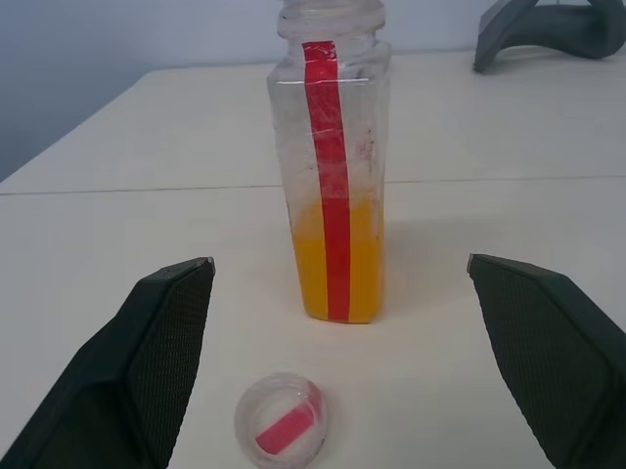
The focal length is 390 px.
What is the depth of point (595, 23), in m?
0.474
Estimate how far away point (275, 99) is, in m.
0.141
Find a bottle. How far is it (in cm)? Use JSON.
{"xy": [329, 87], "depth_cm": 13.4}
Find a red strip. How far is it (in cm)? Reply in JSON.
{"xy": [320, 54], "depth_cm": 13.5}
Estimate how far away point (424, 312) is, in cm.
21.3
